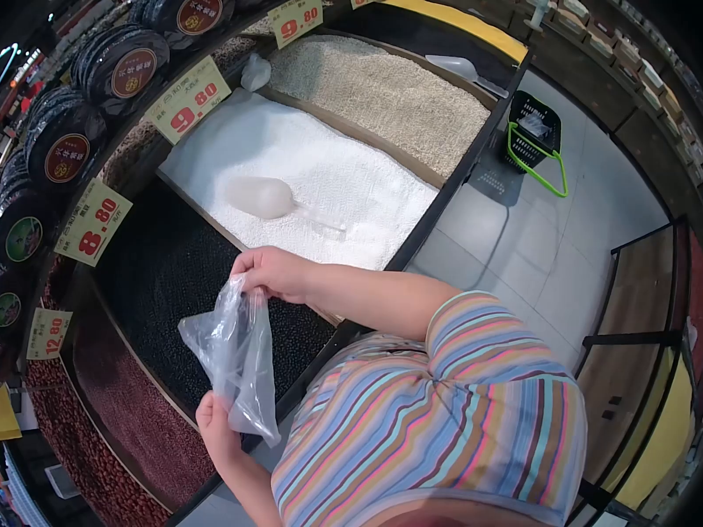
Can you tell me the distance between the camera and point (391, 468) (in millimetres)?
167

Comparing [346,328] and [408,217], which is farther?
[408,217]

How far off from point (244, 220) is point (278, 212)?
80mm

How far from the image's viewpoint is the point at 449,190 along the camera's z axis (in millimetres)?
601

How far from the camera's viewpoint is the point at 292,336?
547 millimetres

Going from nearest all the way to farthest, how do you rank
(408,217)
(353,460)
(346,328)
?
(353,460), (346,328), (408,217)

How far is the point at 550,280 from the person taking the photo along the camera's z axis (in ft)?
4.253

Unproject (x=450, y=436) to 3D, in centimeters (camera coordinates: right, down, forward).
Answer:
(7.5, 12.4, 15.8)

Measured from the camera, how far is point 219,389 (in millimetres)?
312

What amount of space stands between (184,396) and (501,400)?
2.133 feet

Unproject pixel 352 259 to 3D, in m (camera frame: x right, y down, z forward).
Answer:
(0.001, -0.009, 0.586)

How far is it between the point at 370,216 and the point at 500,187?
1328 millimetres

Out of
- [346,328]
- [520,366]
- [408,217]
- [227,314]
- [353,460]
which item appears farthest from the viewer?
[408,217]

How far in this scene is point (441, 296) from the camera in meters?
0.361

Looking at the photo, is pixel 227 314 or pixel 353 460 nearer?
pixel 353 460

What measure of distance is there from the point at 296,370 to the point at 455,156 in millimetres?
636

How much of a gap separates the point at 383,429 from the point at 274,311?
399mm

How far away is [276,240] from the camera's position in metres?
0.574

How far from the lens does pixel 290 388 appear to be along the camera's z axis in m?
0.523

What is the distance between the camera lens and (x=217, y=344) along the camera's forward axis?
29.5 cm

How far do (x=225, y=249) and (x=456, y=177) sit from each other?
1.887 feet

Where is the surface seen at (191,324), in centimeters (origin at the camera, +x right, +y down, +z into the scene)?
(-20.3, 7.6, 29.5)

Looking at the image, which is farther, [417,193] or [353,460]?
[417,193]
